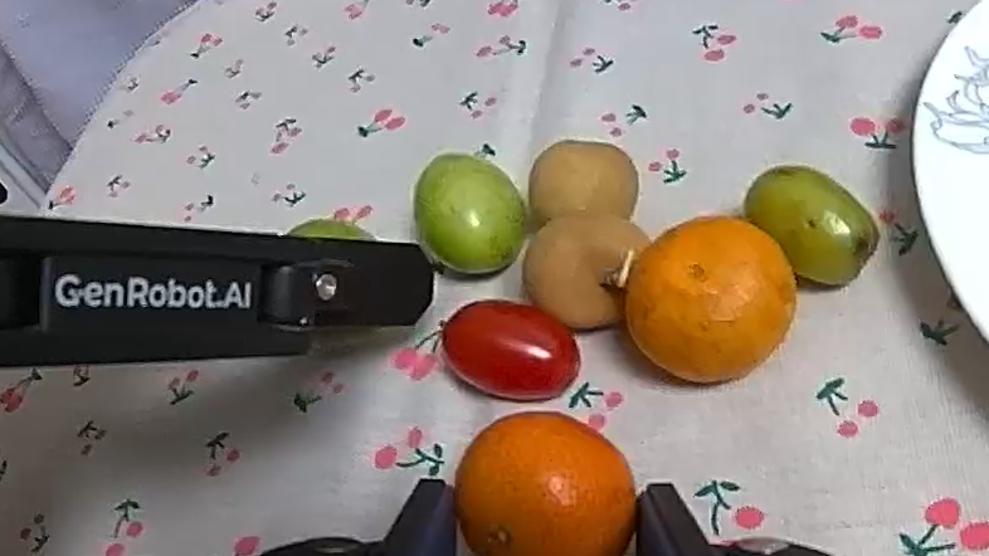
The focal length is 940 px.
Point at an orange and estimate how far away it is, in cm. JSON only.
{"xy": [542, 491], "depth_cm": 13.6}
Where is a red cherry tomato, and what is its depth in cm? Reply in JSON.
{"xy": [507, 349], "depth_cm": 20.1}
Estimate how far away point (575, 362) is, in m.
0.203
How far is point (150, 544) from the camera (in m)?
0.215
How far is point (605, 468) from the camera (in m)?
0.141
